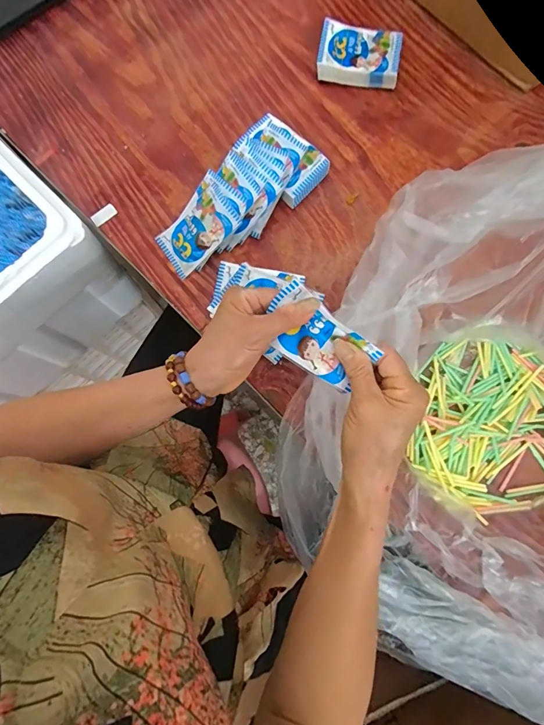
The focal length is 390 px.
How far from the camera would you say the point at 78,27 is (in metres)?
0.555

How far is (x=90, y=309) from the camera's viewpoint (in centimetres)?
59.4

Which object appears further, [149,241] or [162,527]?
[149,241]

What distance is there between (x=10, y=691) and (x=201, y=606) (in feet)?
0.594

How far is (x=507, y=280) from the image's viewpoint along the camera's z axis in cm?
39.2

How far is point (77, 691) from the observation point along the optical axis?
0.586 feet

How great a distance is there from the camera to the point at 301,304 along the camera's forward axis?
1.045 feet

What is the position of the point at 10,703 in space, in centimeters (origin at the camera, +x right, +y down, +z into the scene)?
(-11.0, 14.4, 16.2)

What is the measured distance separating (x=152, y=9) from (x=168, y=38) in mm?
50

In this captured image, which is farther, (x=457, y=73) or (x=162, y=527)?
(x=457, y=73)

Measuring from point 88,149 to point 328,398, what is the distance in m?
0.460

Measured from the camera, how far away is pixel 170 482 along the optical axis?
429mm

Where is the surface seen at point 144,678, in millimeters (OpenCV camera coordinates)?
(-64, 158, 193)

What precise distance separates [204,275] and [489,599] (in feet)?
1.584

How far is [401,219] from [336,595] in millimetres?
349

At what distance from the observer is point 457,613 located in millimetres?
371

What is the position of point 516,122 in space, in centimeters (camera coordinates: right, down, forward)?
(32.9, -32.3, 51.9)

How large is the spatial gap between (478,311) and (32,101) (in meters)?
0.637

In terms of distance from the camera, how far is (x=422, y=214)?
1.266ft

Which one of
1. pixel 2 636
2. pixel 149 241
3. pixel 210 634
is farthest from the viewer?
pixel 149 241

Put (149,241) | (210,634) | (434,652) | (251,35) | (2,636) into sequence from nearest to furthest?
(2,636)
(210,634)
(434,652)
(149,241)
(251,35)

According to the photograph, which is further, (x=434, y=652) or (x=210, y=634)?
(x=434, y=652)

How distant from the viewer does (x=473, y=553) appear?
1.278 feet
